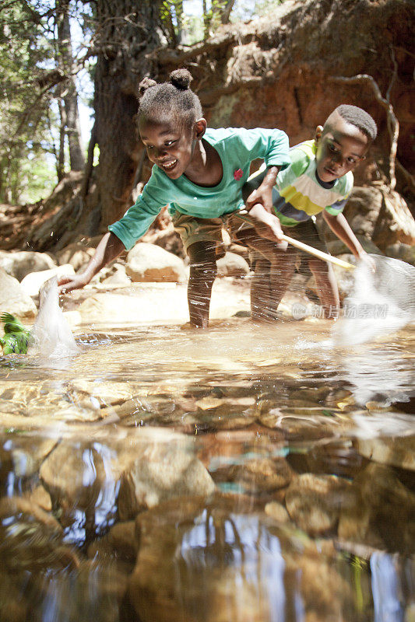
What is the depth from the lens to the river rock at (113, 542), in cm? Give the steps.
Edges: (88, 548), (138, 548)
Physical span parallel to the image plane ≈ 7.1 cm
Span in pixels = 138 − 88 = 50 px
Focal length ≈ 450 px
Depth = focal length × physical span / span in pixels = 450 × 7.1 / 50 = 63.9 cm
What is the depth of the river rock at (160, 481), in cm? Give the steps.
Edges: (117, 510), (214, 482)
Physical span parallel to the image plane ≈ 15.7 cm
Span in pixels = √((214 − 117)² + (510 − 482)²) = 101 px
Depth = focal length × physical span / span in pixels = 450 × 15.7 / 101 = 70.0 cm
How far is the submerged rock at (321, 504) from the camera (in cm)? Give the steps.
Edges: (284, 499), (342, 499)
Physical span parallel to the image plane ≈ 8.5 cm
Span in pixels = 342 − 284 = 58 px
Depth = focal length × physical span / span in pixels = 450 × 8.5 / 58 = 65.9 cm
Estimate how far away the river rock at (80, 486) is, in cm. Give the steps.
Edges: (39, 474), (121, 474)
Physical span parallel to the image plane ≈ 13.2 cm
Span in pixels = 121 − 39 = 82 px
Depth = focal length × physical span / span in pixels = 450 × 13.2 / 82 = 72.4 cm
